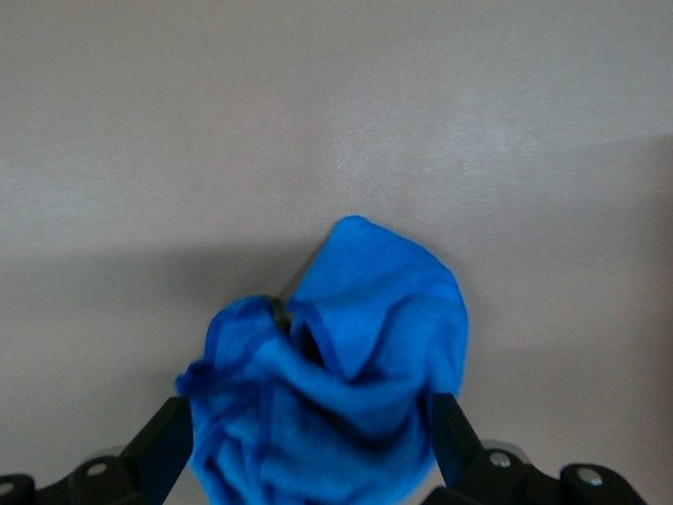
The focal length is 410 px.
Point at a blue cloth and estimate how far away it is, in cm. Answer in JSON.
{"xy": [311, 415], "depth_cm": 15.1}
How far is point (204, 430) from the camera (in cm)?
15.3
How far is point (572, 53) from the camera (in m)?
0.17
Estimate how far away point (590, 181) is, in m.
0.17
